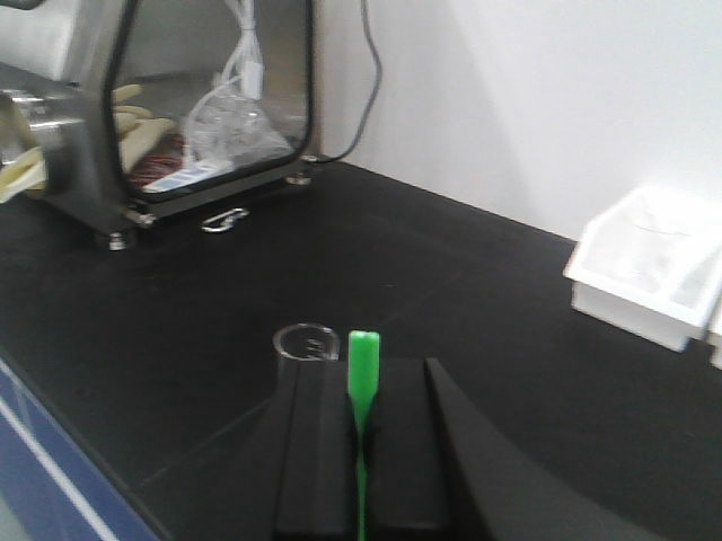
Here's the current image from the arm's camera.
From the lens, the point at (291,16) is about 93.0 centimetres away.
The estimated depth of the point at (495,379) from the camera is 59.8 centimetres.
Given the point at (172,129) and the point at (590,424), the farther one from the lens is the point at (172,129).
